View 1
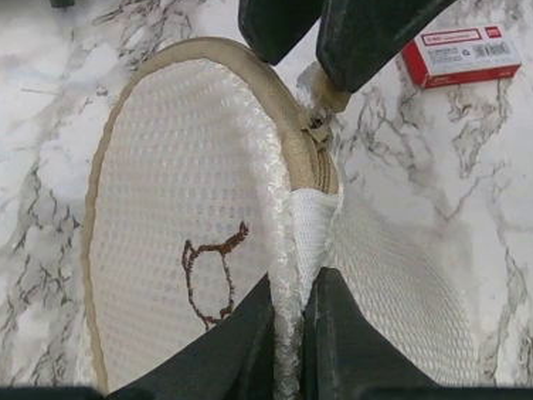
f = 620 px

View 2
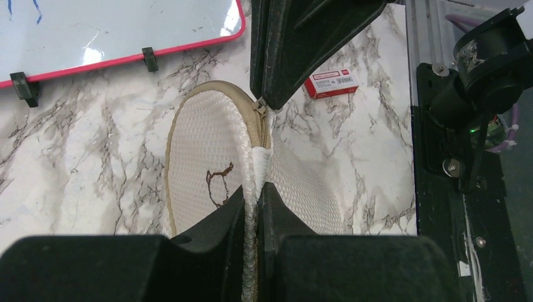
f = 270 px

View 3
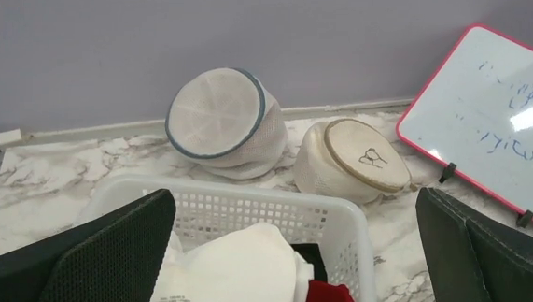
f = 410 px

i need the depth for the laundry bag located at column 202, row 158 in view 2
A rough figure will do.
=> 7 in
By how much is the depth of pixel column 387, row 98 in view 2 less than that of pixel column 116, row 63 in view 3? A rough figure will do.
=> 11 in
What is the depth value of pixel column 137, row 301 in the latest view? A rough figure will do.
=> 5 in
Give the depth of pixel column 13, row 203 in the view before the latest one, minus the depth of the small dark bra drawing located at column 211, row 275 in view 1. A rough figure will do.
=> 5 in
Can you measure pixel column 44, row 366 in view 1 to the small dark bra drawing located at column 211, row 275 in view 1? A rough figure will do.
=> 7 in
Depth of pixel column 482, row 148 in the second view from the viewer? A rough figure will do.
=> 13 in
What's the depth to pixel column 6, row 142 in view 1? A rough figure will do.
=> 14 in
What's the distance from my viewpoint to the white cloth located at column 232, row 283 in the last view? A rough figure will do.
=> 18 in
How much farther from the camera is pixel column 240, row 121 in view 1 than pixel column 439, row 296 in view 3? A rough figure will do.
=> 1 in
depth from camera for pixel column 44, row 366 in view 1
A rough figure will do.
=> 12 in
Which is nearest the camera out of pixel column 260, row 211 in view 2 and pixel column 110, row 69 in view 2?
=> pixel column 260, row 211 in view 2
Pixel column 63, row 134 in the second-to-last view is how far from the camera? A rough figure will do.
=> 13 in
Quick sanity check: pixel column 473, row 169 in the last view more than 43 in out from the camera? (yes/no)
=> no
